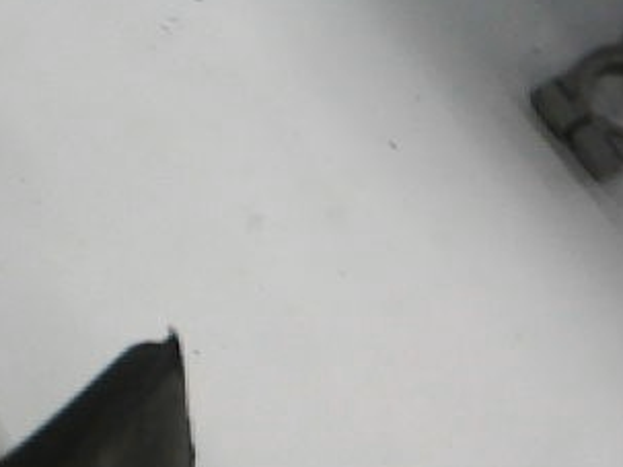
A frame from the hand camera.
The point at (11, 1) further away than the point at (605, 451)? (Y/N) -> Y
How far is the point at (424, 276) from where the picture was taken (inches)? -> 13.6 in
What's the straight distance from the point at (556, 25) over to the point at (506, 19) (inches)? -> 0.7 in
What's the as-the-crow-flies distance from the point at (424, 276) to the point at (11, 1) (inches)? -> 7.2 in
